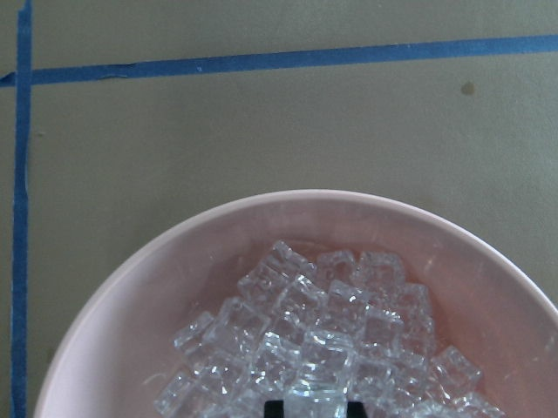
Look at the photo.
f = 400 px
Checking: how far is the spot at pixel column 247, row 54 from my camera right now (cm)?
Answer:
About 25.2 centimeters.
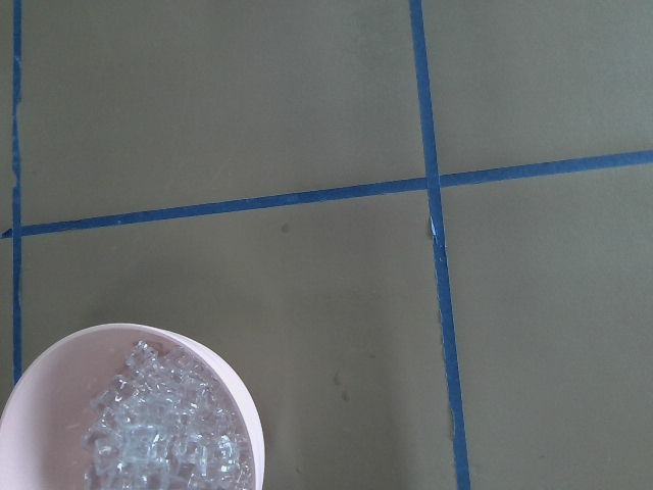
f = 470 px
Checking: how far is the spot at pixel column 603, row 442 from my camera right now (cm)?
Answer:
About 35.4 centimeters.
